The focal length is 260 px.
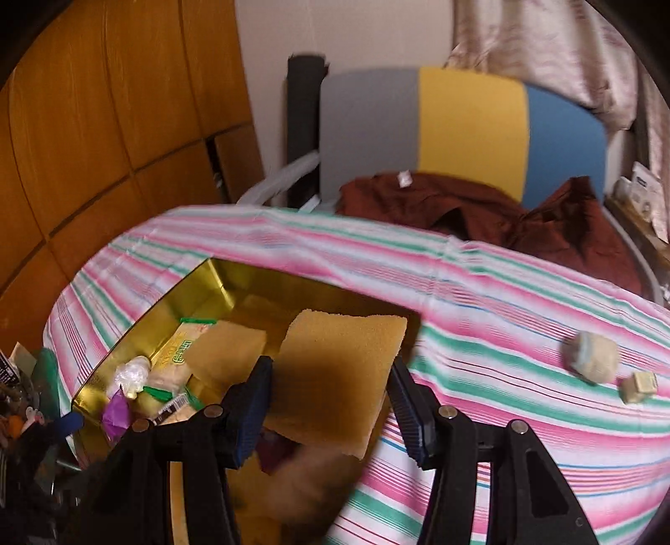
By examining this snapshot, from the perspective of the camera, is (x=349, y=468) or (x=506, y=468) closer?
(x=506, y=468)

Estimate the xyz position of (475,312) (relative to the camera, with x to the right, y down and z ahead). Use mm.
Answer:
(160, 22, 248)

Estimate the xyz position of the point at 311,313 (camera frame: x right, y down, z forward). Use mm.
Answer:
(-9, 10, 129)

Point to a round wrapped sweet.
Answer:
[594,363]

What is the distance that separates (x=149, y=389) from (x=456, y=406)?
29.4 centimetres

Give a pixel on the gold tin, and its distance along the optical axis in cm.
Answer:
(201, 289), 30.6 cm

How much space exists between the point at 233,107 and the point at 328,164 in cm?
63.8

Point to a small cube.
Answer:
(638, 388)

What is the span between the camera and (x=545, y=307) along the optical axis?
0.785 feet

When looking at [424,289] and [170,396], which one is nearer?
[170,396]

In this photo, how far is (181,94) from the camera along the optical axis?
0.680 meters

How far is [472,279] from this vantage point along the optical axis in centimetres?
28.7

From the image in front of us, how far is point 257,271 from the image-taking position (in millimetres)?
275

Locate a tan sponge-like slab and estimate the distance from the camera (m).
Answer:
[339,373], 0.102 m

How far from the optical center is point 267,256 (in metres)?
0.368

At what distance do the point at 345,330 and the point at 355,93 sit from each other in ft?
3.065

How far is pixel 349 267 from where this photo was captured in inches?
12.96

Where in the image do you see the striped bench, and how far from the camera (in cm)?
(481,294), 26.7 cm

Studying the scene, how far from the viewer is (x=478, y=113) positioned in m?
0.564

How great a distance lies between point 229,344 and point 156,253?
383mm

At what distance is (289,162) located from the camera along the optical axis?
3.385 feet

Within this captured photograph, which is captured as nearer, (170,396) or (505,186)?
(170,396)
